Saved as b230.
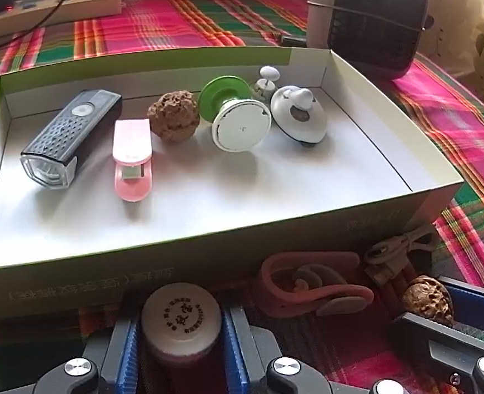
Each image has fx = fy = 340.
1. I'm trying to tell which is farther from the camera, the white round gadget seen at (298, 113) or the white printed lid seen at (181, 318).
the white round gadget
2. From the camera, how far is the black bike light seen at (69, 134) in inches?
6 inches
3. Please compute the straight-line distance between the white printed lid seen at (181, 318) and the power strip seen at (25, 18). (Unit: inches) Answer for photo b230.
15 inches
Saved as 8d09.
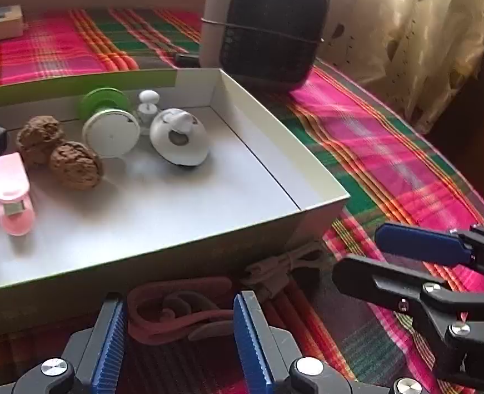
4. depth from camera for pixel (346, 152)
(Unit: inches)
11 inches
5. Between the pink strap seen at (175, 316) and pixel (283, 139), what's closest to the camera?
the pink strap seen at (175, 316)
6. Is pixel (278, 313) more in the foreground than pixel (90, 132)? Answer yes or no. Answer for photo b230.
yes
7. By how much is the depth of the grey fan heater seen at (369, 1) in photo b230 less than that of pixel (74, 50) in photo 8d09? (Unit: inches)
2 inches
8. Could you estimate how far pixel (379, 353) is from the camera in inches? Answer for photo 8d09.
6 inches
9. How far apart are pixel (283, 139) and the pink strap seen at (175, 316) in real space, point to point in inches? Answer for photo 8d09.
5 inches
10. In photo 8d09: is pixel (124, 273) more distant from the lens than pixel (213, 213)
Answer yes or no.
no
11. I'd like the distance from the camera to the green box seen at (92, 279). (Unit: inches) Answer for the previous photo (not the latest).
4 inches
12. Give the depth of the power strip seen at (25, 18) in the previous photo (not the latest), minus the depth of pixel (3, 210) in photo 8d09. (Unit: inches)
7 inches
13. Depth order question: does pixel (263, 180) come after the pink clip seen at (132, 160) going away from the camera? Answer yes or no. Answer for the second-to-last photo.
yes
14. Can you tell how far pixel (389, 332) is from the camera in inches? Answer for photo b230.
5 inches
